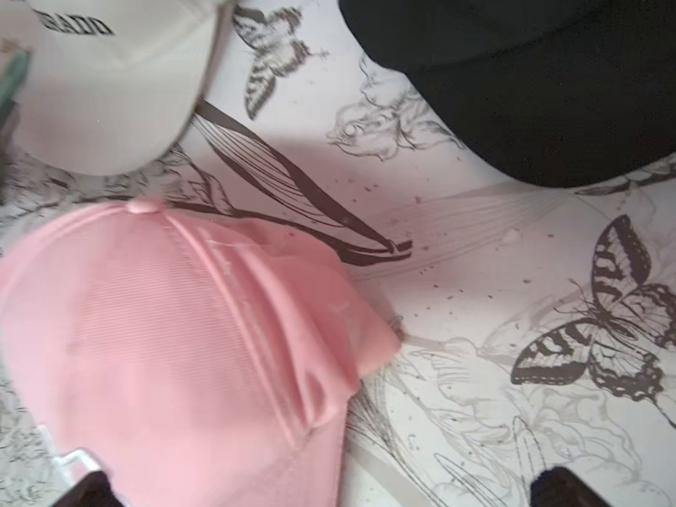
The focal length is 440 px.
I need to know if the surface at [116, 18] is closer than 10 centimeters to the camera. no
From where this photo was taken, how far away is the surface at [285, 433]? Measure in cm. 16.1 centimeters.
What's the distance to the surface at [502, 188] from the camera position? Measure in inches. I'd estimate 9.4 inches.
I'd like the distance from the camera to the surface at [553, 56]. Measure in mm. Roughly 220 millimeters from the viewpoint.
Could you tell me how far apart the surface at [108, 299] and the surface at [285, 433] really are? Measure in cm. It's about 8.0 centimeters.
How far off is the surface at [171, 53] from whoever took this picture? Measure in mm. I'd say 312 millimeters.
